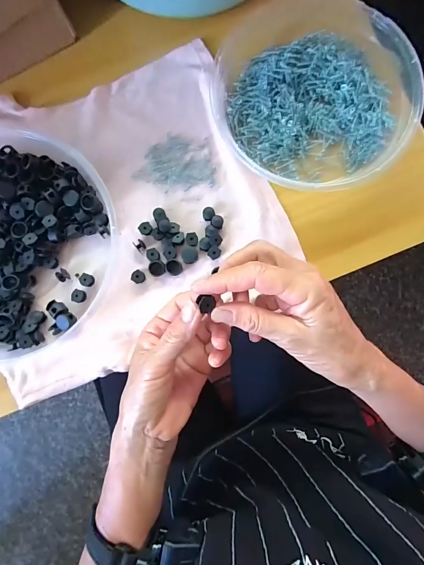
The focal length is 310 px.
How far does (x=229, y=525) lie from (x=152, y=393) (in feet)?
0.471

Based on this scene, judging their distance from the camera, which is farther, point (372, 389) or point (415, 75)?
point (415, 75)

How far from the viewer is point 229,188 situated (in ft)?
1.122

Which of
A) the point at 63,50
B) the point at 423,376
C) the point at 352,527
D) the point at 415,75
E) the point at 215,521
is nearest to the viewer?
the point at 352,527

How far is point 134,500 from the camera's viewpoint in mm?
254

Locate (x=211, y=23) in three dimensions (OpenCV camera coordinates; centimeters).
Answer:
(0.0, -30.6, 37.9)

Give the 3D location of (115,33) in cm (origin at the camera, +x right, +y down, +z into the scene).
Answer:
(-11.3, -29.3, 37.9)

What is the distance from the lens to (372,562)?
198 millimetres

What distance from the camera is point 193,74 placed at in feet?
1.164

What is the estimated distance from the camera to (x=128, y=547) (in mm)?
254

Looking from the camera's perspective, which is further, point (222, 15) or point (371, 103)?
point (222, 15)

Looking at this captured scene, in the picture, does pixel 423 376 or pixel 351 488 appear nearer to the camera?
pixel 351 488

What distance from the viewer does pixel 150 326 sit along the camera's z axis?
26.9 centimetres

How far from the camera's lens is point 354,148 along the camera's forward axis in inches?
13.19

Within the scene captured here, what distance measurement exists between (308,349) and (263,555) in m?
0.154

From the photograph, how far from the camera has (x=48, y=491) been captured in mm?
832

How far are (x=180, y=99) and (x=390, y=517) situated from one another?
424 mm

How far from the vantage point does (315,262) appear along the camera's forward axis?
34.3 cm

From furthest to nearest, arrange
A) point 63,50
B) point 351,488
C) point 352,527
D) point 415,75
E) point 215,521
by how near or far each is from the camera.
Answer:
point 63,50
point 415,75
point 215,521
point 351,488
point 352,527

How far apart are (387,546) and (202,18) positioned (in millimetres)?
533

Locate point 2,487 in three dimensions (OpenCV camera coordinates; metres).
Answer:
(-0.541, 0.531, 0.811)

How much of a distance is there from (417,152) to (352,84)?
0.328 feet

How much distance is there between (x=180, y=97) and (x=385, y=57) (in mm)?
221
